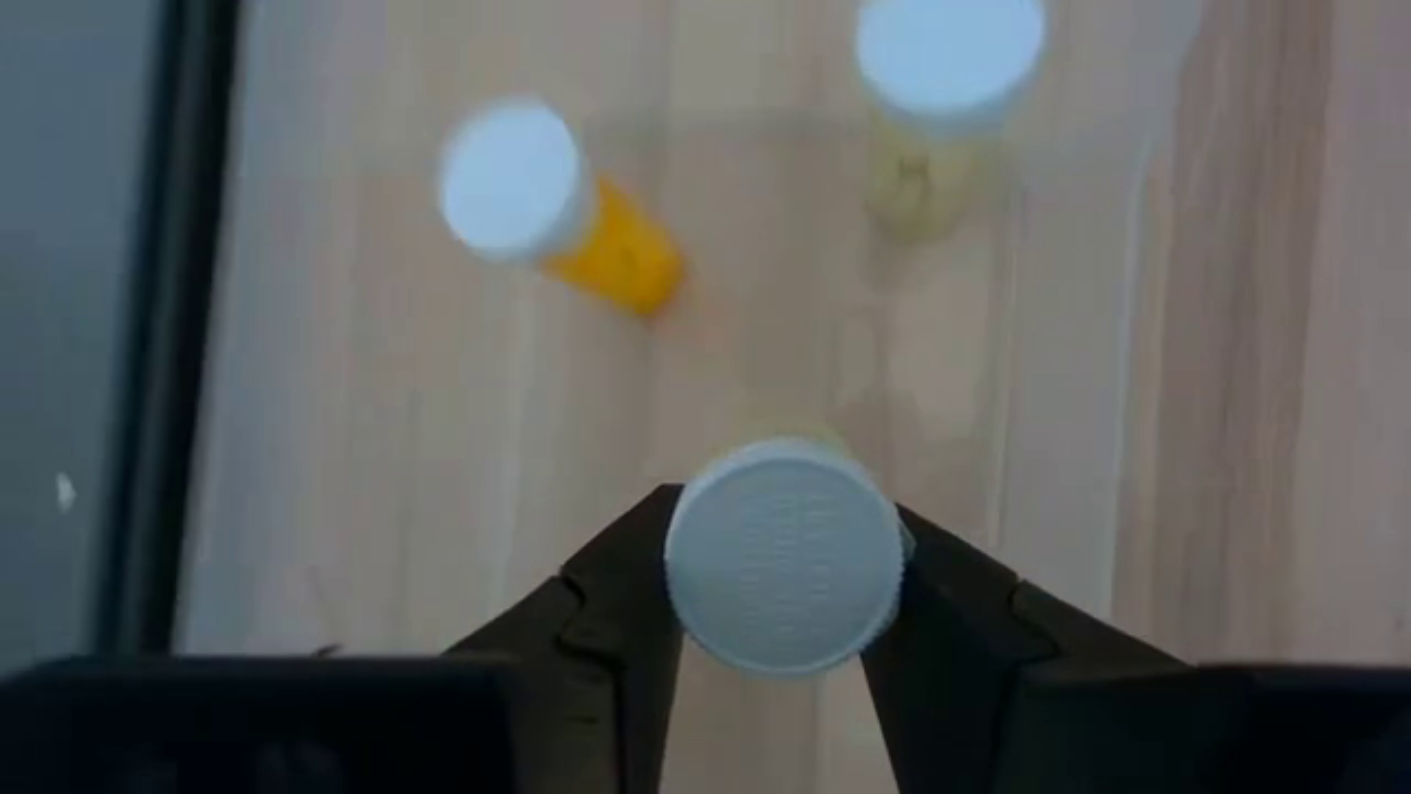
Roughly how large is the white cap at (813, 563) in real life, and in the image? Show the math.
True span: about 2.6 cm
Edge pixels: (668, 527), (899, 585)
Apparent span = sqrt((899 - 668)^2 + (585 - 527)^2) = 238 px
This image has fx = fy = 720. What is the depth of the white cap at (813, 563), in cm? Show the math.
Distance = focal length * true span / apparent span = 720 * 2.6 / 238 = 7.9 cm
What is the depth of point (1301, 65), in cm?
16.5
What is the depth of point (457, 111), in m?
0.216
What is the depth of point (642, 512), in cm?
9.5
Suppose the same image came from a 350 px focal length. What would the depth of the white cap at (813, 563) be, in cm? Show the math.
Distance = focal length * true span / apparent span = 350 * 2.6 / 238 = 3.8 cm
